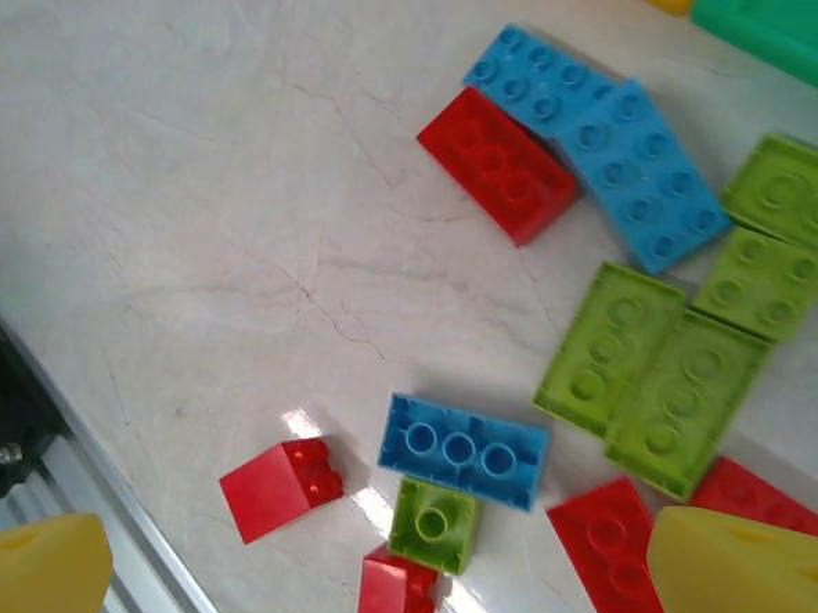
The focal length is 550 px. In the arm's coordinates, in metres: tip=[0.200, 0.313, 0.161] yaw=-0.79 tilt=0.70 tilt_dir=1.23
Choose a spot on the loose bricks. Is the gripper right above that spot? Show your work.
Loose bricks: at (465, 450)
Spot straight below the gripper: (491, 473)
Gap right in the picture ≈ -0.010 m
Gap up in the picture ≈ 0.008 m
Picture right, in the arm's axes = (cos(yaw), sin(yaw)) = (cos(-0.79), sin(-0.79)) = (0.704, -0.710)
Picture up, in the arm's axes = (-sin(yaw), cos(yaw)) = (0.710, 0.704)
Move = gap right * picture right + gap up * picture up = -0.010 * (0.704, -0.710) + 0.008 * (0.710, 0.704) = (-0.001, 0.013) m
Target = tip + move = (0.200, 0.313) + (-0.001, 0.013) = (0.199, 0.326) m
Length of the move = sqrt((-0.001)^2 + 0.013^2) = 0.013 m
Lined up (within 0.02 m)? 0.013 < 0.02, so yes
